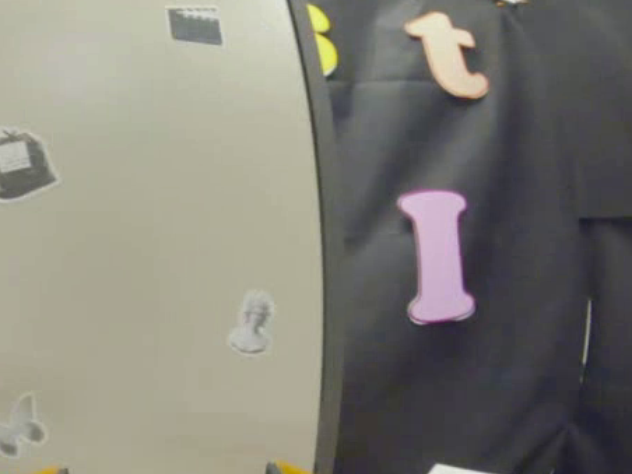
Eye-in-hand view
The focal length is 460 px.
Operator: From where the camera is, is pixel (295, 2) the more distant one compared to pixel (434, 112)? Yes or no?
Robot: No
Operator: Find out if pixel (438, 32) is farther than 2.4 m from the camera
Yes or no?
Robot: No
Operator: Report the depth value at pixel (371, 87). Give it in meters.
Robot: 0.938
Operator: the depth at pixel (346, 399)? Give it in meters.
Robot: 0.871
